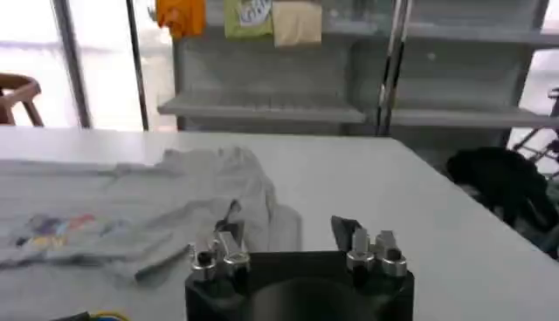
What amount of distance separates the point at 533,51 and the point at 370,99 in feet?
3.175

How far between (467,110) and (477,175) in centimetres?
36.5

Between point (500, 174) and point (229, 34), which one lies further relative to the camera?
point (500, 174)

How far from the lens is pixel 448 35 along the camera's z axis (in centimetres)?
118.2

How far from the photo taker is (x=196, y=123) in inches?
62.47

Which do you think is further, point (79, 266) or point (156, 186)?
point (156, 186)

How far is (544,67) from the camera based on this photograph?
1.582 metres

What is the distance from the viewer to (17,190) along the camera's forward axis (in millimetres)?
428

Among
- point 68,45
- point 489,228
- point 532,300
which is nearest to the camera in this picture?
point 532,300

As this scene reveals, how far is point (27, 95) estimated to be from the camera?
4.642ft

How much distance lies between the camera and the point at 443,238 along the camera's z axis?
0.375m

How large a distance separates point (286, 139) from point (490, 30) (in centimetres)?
109.5

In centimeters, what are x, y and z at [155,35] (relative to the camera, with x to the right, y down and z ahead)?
(-71.2, -72.8, 159.7)

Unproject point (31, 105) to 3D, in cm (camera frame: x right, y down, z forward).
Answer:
(-128.3, -30.6, 145.7)

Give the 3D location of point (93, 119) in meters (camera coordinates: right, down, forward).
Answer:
(-1.218, -0.303, 1.847)

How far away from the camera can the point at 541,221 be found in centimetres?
125.7

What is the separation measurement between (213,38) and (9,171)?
1.187 m

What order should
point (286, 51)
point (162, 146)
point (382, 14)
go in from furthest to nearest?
1. point (286, 51)
2. point (382, 14)
3. point (162, 146)

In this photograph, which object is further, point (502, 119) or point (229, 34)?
point (502, 119)

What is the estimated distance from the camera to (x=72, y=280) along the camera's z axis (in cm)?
28.1

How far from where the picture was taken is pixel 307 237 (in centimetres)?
36.3

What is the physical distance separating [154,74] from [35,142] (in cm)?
116.8

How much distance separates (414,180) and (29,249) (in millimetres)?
573
